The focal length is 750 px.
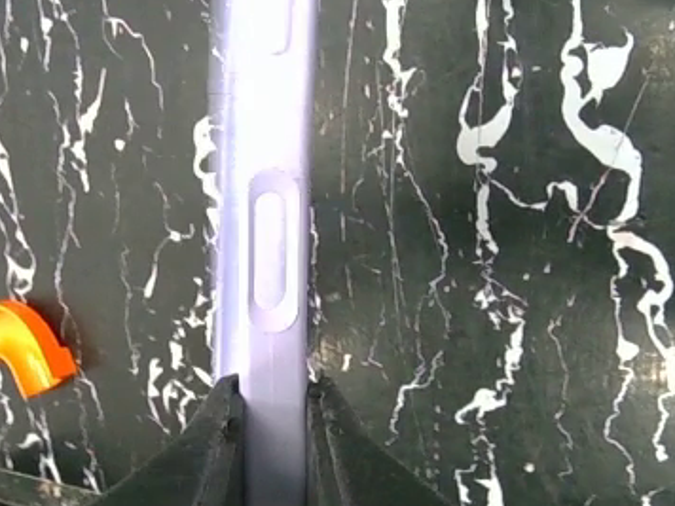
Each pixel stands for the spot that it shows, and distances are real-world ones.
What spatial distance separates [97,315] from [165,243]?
0.221 ft

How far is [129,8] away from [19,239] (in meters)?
0.153

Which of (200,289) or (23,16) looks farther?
(23,16)

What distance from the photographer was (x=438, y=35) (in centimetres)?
28.8

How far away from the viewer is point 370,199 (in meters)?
0.310

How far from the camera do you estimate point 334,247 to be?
12.60 inches

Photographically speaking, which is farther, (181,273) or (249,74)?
(181,273)

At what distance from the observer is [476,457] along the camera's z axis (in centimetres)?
29.7

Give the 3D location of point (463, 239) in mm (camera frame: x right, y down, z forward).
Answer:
(48, -5, 291)

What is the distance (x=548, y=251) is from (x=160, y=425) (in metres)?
0.221

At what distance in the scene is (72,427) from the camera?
1.377 feet

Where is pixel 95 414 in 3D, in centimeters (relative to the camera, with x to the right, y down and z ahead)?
(-13.7, 9.1, 40.9)

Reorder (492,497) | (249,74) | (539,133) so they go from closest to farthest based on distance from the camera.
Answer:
(249,74) → (539,133) → (492,497)

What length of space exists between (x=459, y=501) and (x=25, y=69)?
12.55 inches

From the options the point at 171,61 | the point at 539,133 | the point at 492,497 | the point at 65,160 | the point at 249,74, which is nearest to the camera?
the point at 249,74

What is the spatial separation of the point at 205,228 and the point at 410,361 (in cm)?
11.8

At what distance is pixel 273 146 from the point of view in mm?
123

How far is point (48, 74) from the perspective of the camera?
1.305ft

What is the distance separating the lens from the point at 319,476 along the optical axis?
0.096 meters

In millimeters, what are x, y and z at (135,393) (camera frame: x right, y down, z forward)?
(-109, 76, 391)

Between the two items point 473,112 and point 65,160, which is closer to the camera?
point 473,112

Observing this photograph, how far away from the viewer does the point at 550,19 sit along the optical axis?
268 mm
